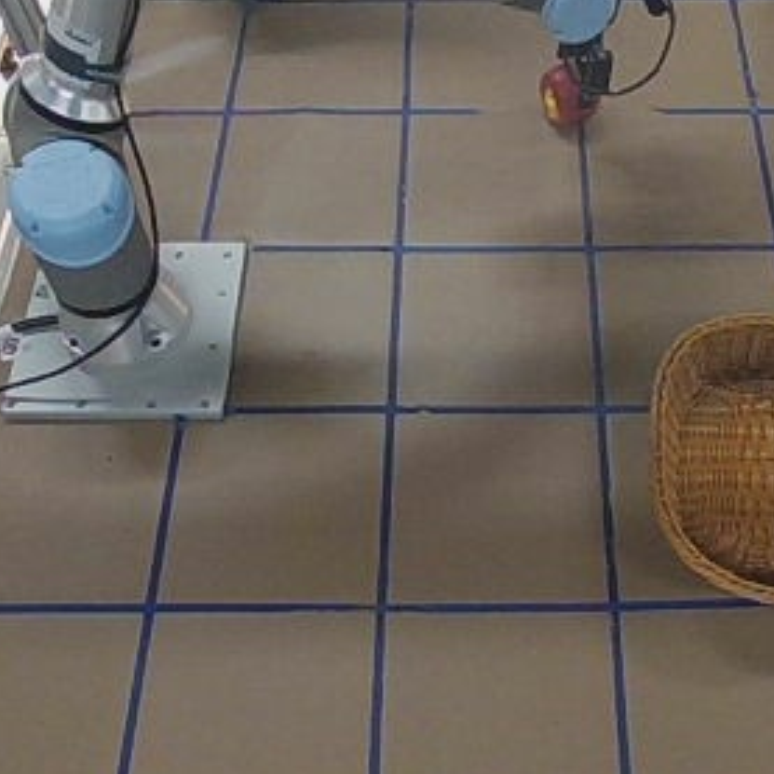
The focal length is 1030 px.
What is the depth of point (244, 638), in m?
1.050
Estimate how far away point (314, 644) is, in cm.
104.3
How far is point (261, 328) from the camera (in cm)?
123.9
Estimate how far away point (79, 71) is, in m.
1.039
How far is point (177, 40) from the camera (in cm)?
148.6
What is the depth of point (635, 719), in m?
1.005
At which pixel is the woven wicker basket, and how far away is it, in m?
(772, 459), 1.124 m
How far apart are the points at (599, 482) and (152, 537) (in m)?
0.487
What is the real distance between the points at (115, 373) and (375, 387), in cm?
29.8
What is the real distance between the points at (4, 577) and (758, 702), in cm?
78.5
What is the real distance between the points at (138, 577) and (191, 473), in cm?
12.9
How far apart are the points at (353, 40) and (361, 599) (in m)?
0.872
